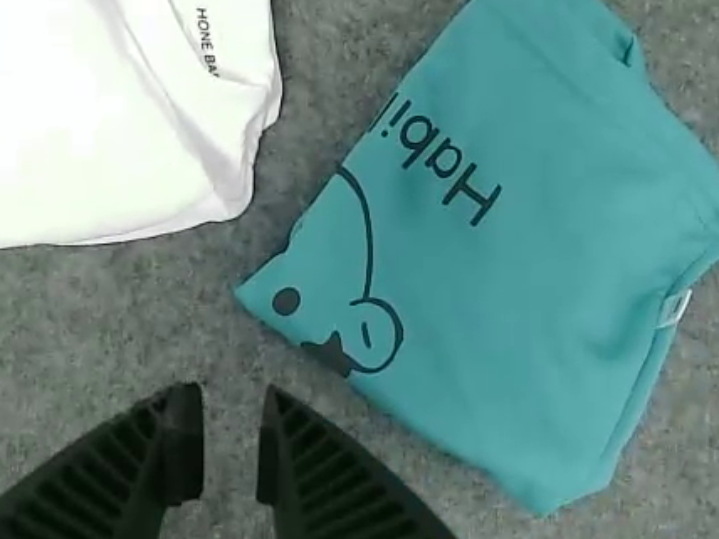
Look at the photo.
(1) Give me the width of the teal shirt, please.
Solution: about 0.139 m
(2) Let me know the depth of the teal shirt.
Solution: about 0.288 m
